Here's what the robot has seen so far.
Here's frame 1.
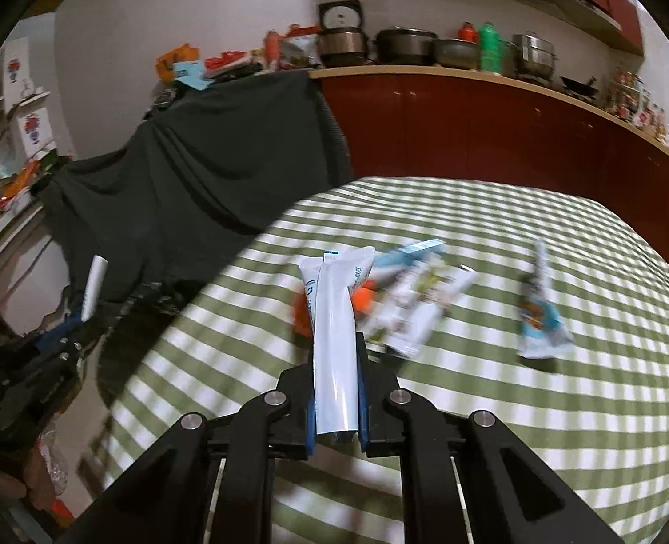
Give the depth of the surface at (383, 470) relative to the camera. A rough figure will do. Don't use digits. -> eleven centimetres
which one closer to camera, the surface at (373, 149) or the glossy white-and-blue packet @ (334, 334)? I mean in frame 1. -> the glossy white-and-blue packet @ (334, 334)
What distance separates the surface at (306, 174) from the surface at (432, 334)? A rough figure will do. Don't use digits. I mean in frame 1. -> one hundred sixteen centimetres
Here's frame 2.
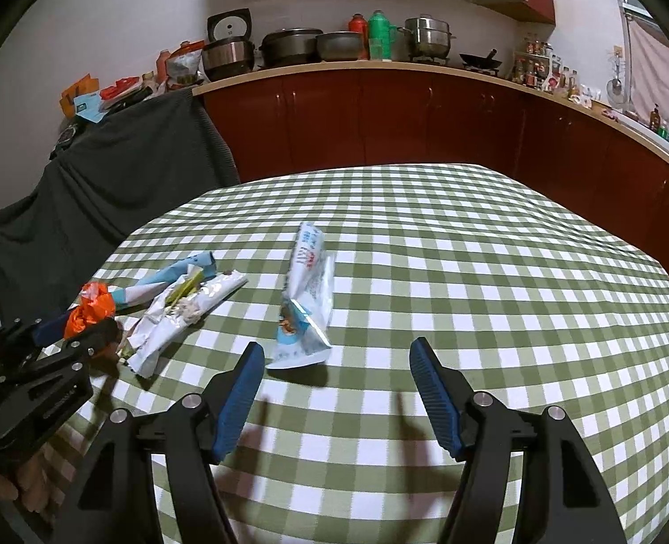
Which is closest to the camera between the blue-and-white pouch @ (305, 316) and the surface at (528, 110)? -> the blue-and-white pouch @ (305, 316)
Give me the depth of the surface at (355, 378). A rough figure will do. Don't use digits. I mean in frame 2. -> fourteen centimetres
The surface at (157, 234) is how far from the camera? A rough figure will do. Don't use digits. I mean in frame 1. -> one hundred twenty centimetres
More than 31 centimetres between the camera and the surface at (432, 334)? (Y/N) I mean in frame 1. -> N
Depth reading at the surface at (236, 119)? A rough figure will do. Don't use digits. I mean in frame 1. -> one hundred five centimetres
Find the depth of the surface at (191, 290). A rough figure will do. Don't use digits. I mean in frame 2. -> eighteen centimetres
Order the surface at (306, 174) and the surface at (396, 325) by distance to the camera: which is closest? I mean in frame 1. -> the surface at (396, 325)
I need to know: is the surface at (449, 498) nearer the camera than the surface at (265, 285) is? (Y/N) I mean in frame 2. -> Y
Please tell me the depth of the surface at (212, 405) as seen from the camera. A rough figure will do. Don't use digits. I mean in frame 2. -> seven centimetres
